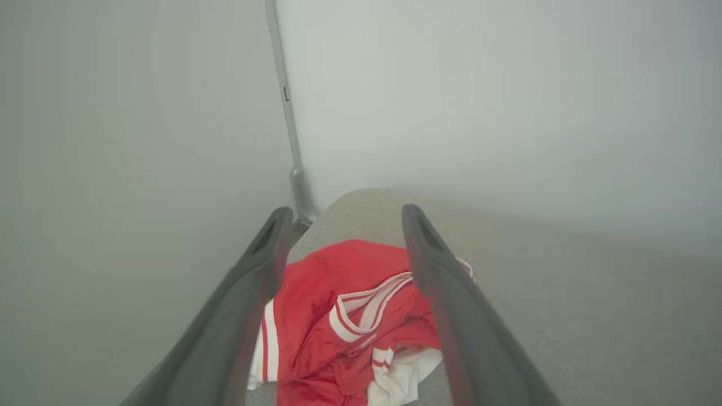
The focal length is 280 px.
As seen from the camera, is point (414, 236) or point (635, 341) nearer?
point (414, 236)

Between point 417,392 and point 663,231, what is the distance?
59.9 centimetres

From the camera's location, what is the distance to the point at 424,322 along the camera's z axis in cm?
24.5

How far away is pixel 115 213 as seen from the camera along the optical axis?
398 mm

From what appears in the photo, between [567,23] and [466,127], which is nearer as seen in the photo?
[567,23]

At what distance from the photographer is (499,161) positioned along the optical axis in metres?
0.565

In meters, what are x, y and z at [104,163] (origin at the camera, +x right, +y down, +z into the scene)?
(-0.356, -0.045, 0.371)

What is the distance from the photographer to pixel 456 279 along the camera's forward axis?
71 millimetres

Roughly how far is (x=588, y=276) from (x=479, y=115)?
33.1cm

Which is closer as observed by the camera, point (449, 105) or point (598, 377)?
point (598, 377)

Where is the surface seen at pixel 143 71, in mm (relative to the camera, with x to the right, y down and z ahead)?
(-316, -182, 390)

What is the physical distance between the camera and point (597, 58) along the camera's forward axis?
412 millimetres

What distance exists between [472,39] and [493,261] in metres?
0.380

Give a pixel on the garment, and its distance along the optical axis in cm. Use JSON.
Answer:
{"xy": [343, 315], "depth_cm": 23.2}

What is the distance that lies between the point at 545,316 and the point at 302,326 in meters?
0.260

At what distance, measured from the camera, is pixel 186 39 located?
43.4 centimetres

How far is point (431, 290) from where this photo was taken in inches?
3.00

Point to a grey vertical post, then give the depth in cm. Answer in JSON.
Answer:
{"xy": [287, 113], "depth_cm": 71.3}

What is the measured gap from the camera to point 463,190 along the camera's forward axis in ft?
2.079
